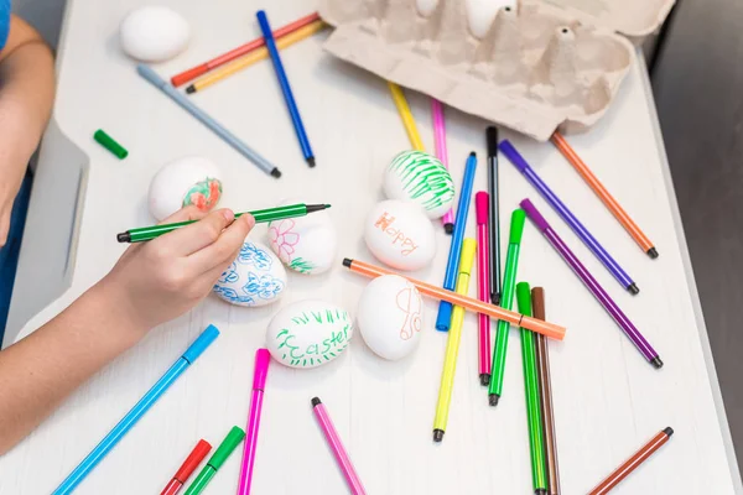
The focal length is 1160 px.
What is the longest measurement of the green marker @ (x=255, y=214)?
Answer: My estimate is 5.4 inches.
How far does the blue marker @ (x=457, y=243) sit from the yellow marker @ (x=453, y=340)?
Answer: Approximately 3.1 inches.
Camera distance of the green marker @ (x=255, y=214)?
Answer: 29.3 inches.
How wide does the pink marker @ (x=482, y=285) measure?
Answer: My estimate is 0.3 inches.
